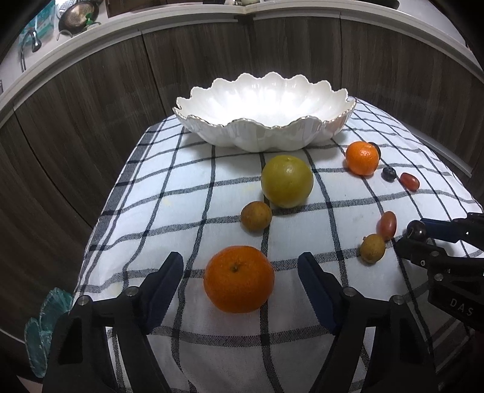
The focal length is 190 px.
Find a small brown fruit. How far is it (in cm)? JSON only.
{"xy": [256, 216], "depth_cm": 14.5}
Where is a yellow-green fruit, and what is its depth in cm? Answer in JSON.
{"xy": [286, 179], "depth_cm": 14.4}
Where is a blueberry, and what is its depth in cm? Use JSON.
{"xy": [389, 173], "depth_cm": 16.9}
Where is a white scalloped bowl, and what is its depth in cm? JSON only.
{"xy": [251, 113], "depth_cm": 32.9}
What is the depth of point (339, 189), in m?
0.178
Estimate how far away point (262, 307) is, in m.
0.114
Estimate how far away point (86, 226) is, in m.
0.431
